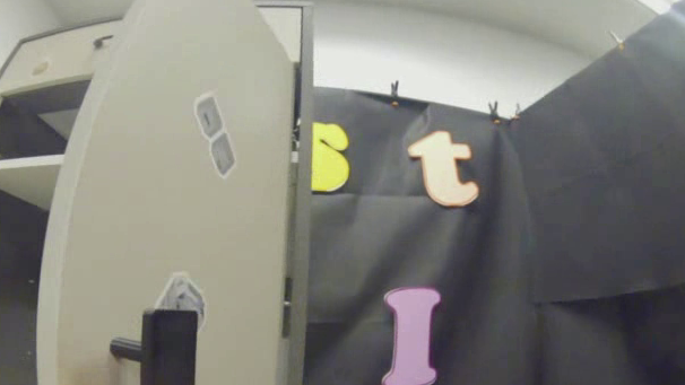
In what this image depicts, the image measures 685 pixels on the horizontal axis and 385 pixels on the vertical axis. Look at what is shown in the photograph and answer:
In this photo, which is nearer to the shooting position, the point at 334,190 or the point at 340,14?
the point at 334,190

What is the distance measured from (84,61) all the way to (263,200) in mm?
413

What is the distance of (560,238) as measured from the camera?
86.4cm

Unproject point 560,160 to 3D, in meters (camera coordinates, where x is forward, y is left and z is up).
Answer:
(0.922, -0.642, 0.138)

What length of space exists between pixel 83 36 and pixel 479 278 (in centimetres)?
106.9

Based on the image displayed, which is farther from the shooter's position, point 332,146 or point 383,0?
point 383,0

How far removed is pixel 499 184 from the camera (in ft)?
3.37

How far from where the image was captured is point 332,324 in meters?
0.80

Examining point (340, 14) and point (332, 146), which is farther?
point (340, 14)

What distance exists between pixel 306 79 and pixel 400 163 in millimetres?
642

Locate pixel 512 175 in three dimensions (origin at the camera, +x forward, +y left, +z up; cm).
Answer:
(103.8, -52.9, 8.1)

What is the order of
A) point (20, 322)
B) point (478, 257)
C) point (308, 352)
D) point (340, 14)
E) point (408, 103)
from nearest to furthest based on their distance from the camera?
point (20, 322), point (308, 352), point (478, 257), point (408, 103), point (340, 14)

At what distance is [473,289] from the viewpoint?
0.89 metres

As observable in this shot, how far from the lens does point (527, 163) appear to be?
40.77 inches

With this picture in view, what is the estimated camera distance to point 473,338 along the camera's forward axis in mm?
828

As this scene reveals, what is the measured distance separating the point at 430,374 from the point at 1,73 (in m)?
1.19

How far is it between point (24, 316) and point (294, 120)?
62.1cm

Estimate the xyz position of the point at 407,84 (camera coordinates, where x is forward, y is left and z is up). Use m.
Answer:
(1.210, -0.238, 0.436)

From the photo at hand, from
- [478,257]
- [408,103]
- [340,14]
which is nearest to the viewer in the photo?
[478,257]

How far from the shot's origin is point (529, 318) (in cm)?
84.8

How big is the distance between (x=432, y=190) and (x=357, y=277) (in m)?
0.35

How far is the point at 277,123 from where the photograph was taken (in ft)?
1.16

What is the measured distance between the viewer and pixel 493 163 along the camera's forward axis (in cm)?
106.0
